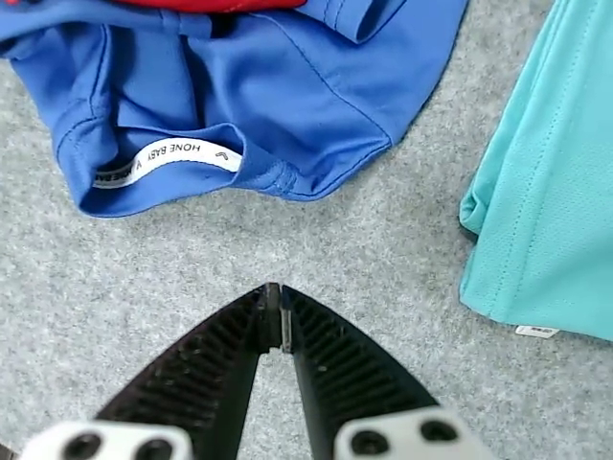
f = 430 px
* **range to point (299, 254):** 19.7 cm
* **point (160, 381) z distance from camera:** 9.1 cm
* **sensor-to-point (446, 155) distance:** 17.8 cm
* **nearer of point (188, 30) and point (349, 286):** Point (188, 30)
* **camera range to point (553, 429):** 18.9 cm
